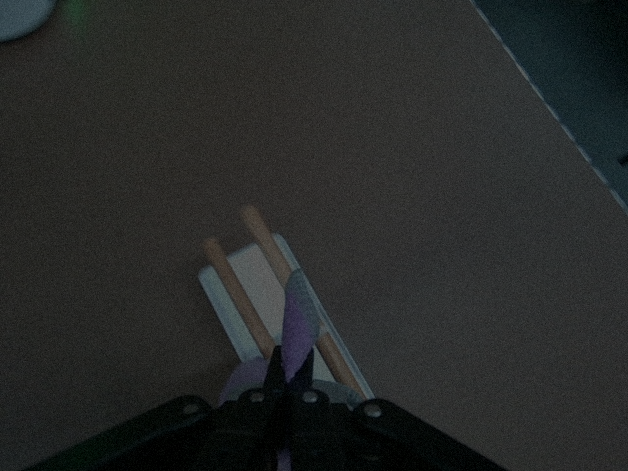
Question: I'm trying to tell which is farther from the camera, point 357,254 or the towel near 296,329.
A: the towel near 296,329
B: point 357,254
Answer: B

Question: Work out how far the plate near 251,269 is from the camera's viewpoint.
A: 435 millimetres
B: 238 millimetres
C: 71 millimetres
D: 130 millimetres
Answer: A

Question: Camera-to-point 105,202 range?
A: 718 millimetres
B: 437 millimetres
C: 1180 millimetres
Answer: B

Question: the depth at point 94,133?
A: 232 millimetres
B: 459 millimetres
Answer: B

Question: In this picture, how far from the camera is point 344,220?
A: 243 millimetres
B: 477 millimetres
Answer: B

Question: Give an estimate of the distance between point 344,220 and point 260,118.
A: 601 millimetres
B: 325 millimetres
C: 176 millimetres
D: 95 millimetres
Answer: C

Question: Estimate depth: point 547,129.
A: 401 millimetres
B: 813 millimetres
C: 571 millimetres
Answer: C

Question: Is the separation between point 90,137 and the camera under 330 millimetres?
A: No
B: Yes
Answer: A

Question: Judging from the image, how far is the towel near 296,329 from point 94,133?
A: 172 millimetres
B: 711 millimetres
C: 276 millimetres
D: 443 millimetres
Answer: D

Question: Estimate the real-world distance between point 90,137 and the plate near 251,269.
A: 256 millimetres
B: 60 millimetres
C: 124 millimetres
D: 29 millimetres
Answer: A

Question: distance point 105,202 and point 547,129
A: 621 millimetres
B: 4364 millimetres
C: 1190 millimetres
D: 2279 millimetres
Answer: A

